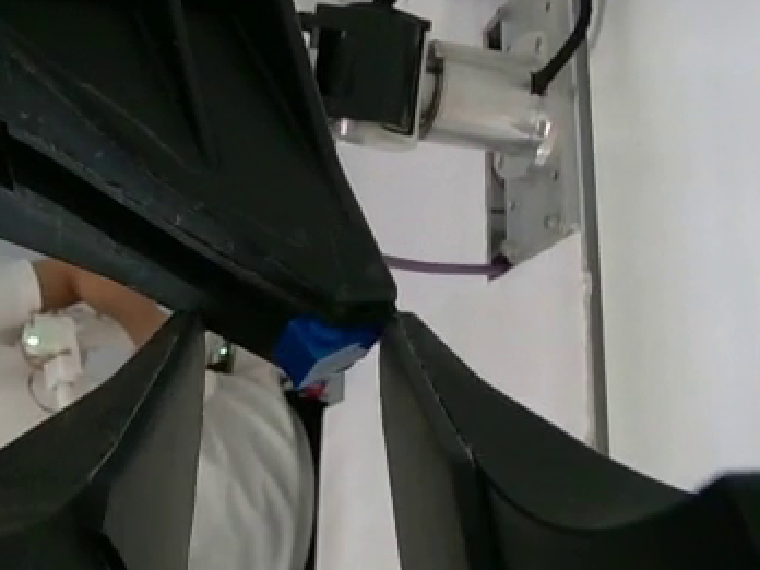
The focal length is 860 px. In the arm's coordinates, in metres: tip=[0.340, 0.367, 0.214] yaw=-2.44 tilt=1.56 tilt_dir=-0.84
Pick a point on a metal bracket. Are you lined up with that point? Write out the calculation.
Metal bracket: pixel (533, 204)
Where the gripper would land if lowered straight down: (292, 323)
Gap right in the image ≈ -0.253 m (as if seen from straight overhead; perspective puts the point's pixel right of the landing spot)
Gap up in the image ≈ 0.266 m
Image right, in the arm's axes = (cos(yaw), sin(yaw)) = (cos(-2.44), sin(-2.44)) = (-0.764, -0.645)
Image up, in the arm's axes = (-sin(yaw), cos(yaw)) = (0.645, -0.764)
Move = gap right × image right + gap up × image up = -0.253 × (-0.764, -0.645) + 0.266 × (0.645, -0.764) = (0.365, -0.040) m
New position = tip + move = (0.340, 0.367) + (0.365, -0.040) = (0.705, 0.327) m
Distance to move = √(0.365² + (-0.040)²) = 0.367 m
Lined up (within 0.02 m)? 0.367 ≥ 0.02, so no
